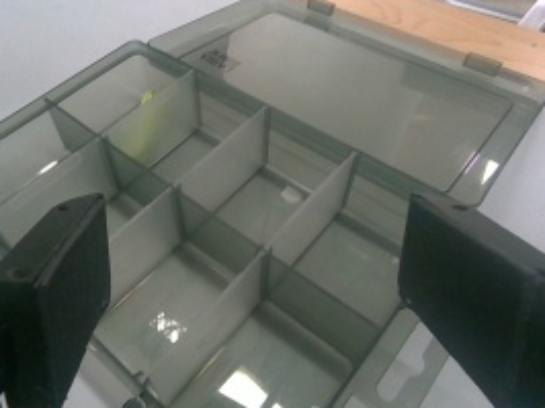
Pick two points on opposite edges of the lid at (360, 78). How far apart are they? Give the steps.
Actual span ≈ 20.2 cm
Opposite edges: (213, 14), (513, 146)
Span in the image = √((513 − 213)² + (146 − 14)²) = 328 px
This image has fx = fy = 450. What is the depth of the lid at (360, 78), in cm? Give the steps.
Distance from the camera = focal length × actual span ÷ span in the image = 450 × 20.2 ÷ 328 = 27.7 cm
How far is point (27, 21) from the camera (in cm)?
35.9
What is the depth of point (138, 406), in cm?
14.3
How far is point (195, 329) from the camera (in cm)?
15.2
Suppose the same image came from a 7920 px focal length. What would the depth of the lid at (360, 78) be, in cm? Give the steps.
Distance from the camera = focal length × actual span ÷ span in the image = 7920 × 20.2 ÷ 328 = 487.8 cm
